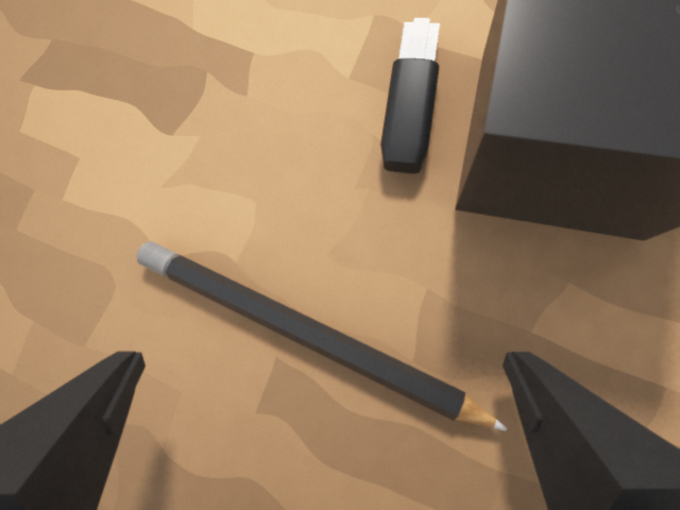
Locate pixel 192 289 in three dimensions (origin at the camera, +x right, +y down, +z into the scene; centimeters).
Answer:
(-4.9, 1.2, 14.7)

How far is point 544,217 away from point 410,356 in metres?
0.059

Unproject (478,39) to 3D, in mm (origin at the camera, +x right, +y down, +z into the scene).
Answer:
(48, -75, 153)

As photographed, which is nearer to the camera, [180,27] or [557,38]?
[557,38]

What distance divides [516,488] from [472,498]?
13 mm

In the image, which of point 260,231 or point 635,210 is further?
point 260,231

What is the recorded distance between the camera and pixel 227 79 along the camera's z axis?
165 mm

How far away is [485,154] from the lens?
0.098 metres

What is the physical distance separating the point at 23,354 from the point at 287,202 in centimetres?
11.0

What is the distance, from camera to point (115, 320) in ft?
0.508

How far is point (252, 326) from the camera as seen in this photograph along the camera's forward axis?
14.7 centimetres

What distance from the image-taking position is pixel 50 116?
0.572ft

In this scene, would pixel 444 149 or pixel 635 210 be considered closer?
pixel 635 210

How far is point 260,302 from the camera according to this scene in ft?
0.457

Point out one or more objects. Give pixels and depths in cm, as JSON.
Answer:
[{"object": "cube", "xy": [578, 117], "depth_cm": 8.6}, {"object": "pencil", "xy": [317, 337], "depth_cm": 13.5}, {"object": "plug", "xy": [411, 99], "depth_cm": 14.0}]

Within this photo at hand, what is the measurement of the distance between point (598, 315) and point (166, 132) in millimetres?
160

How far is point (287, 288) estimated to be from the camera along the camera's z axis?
0.484ft

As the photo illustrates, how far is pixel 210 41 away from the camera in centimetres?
16.9
